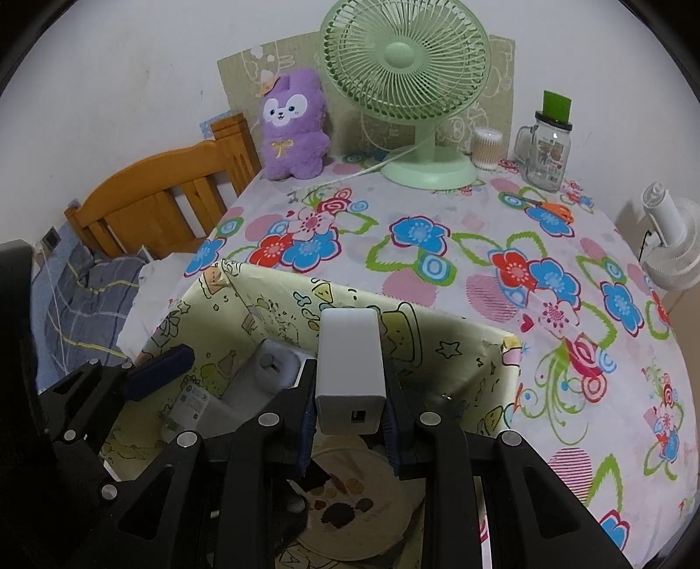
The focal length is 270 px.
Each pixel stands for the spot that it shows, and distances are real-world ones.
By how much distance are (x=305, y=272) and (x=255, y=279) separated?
0.456 ft

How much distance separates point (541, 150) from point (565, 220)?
0.133 metres

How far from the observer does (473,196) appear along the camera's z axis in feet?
1.175

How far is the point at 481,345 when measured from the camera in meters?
0.117

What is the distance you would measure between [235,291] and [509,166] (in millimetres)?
549

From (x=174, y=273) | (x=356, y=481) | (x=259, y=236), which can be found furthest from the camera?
(x=174, y=273)

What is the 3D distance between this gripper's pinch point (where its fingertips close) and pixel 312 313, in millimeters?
45

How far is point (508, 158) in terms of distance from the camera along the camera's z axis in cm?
45.1

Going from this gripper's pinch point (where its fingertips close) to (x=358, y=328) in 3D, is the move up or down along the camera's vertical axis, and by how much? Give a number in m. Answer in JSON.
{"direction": "up", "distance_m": 0.024}

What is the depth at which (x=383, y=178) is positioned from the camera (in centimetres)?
42.1

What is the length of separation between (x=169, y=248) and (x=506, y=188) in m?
0.927

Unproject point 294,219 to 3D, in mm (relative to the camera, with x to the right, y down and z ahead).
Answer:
(-76, -116, 373)

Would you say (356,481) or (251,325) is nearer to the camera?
(356,481)

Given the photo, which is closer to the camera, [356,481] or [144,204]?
[356,481]

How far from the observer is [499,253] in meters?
0.276

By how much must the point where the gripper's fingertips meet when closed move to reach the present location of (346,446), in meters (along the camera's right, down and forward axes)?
(-0.002, 0.046, 0.007)

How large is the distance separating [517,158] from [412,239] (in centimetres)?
36.8

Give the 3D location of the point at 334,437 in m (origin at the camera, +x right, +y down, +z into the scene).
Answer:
(-0.008, 0.079, 0.140)

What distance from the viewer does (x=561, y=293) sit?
0.227 metres

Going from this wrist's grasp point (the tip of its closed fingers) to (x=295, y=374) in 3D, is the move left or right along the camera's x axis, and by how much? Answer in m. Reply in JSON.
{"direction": "left", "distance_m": 0.041}

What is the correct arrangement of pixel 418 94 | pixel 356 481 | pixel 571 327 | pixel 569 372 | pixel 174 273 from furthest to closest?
pixel 174 273
pixel 418 94
pixel 571 327
pixel 569 372
pixel 356 481

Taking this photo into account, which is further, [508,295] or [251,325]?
[508,295]

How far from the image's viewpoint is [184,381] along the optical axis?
155mm

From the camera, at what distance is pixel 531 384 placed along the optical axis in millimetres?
178

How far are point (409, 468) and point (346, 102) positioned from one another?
568 mm

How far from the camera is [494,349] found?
11.4cm

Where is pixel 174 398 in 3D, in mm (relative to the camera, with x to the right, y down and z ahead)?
(-118, 67, 148)
